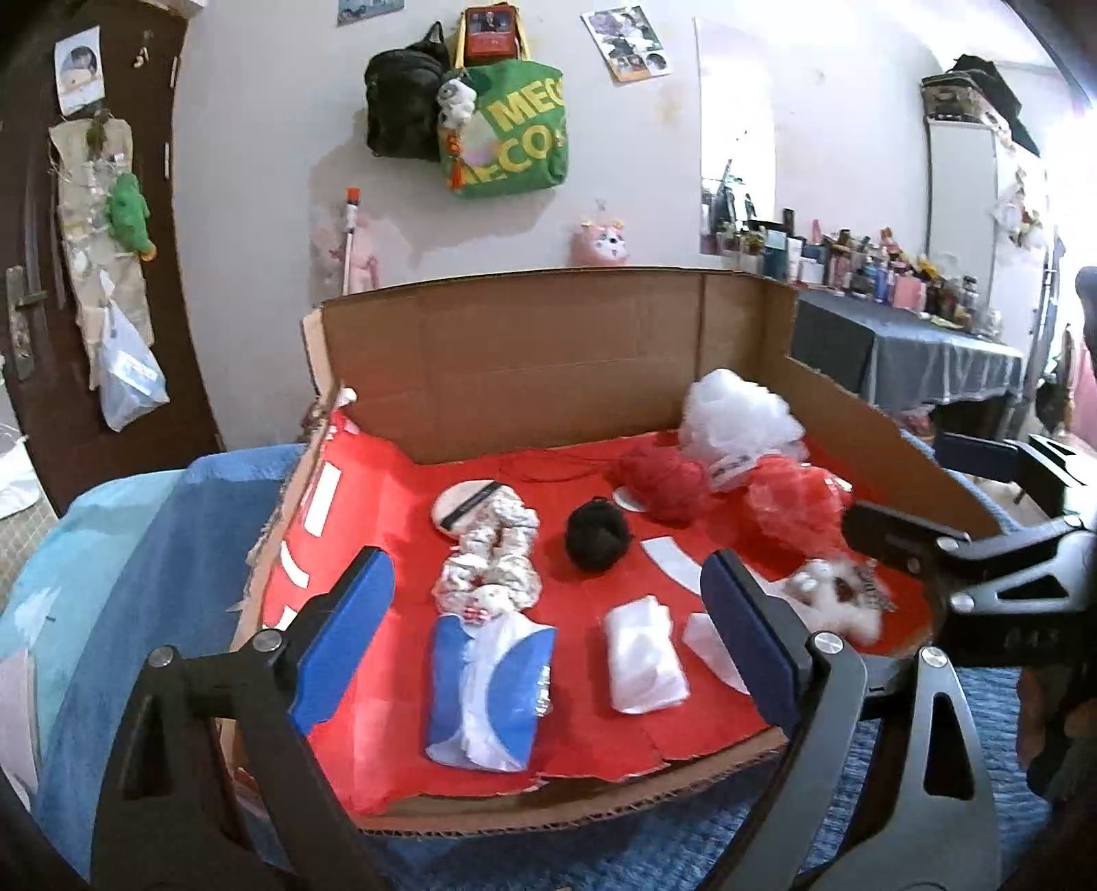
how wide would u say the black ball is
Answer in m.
0.035 m wide.
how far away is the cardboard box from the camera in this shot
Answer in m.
That's 0.294 m.
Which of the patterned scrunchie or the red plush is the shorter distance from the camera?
The patterned scrunchie.
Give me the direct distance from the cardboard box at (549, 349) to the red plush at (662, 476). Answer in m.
Around 0.118 m.
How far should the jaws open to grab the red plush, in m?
About 0.042 m, judging by the image.
